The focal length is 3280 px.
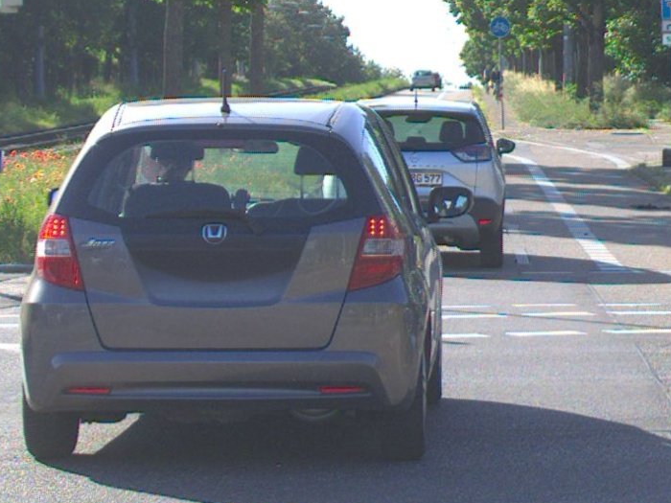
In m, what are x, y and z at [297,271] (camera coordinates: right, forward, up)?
(-0.14, 12.47, -0.07)

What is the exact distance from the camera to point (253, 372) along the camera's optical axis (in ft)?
41.5

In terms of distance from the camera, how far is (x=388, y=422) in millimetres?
13172

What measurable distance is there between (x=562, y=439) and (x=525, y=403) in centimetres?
163

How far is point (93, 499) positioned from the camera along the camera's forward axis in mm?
12133

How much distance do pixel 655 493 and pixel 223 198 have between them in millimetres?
2897

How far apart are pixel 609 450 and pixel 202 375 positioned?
2002 millimetres

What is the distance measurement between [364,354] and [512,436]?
180cm

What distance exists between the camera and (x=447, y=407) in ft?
50.9

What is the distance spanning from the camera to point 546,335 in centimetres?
2030

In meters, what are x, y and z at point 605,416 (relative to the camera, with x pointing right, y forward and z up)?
(1.25, 15.17, -0.76)

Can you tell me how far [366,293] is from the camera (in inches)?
503

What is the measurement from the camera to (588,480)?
496 inches

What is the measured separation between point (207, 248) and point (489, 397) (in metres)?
3.53

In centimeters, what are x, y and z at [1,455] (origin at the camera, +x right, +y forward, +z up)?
(-132, 1313, -80)

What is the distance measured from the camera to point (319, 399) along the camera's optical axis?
12683mm

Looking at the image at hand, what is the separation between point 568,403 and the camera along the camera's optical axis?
15548 mm

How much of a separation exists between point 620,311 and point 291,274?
10.5 m
